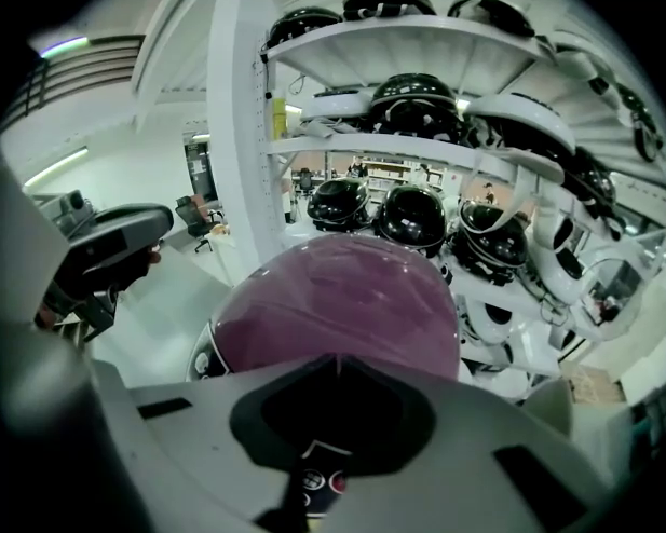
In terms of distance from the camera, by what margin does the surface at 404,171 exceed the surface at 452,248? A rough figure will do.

about 3601 millimetres

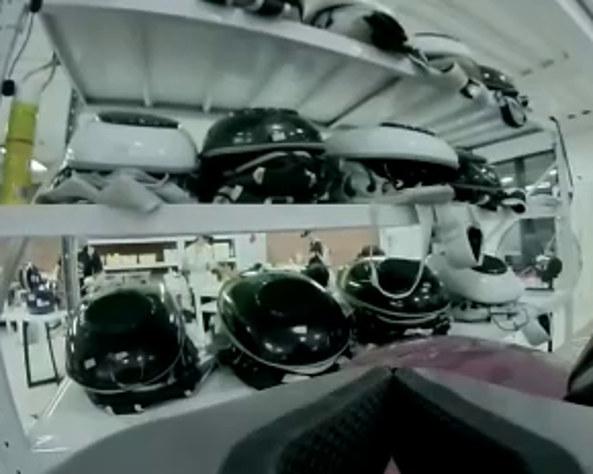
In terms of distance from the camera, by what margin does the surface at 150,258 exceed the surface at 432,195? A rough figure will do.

about 4370 millimetres

